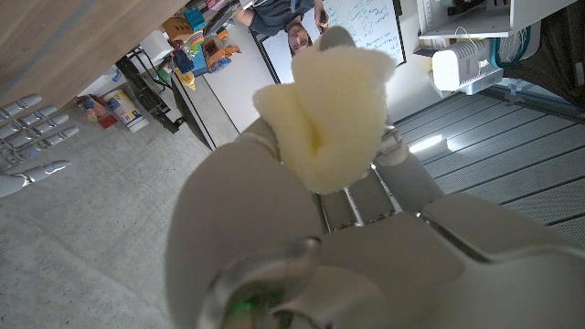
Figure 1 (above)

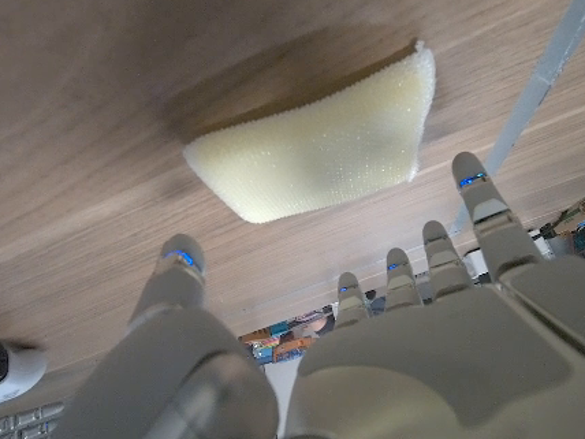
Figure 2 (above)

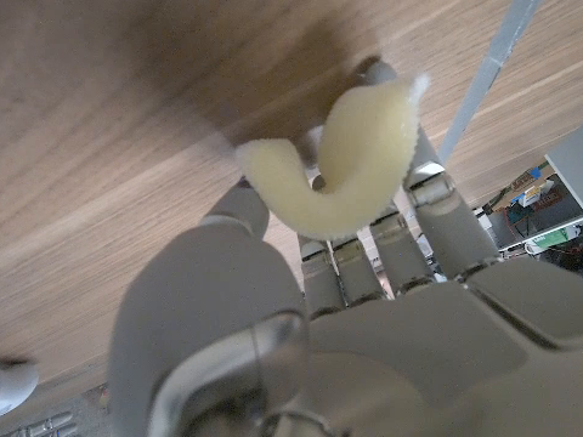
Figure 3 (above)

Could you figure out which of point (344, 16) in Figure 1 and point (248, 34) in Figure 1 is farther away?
point (248, 34) in Figure 1
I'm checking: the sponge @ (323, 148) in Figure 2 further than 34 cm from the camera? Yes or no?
no
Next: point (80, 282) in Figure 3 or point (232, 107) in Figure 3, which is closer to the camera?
point (232, 107) in Figure 3
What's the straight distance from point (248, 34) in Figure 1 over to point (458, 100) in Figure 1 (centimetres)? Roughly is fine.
~237 cm
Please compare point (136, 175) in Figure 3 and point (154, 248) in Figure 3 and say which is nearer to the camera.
point (136, 175) in Figure 3
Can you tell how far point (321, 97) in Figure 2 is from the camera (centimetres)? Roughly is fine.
~13 cm
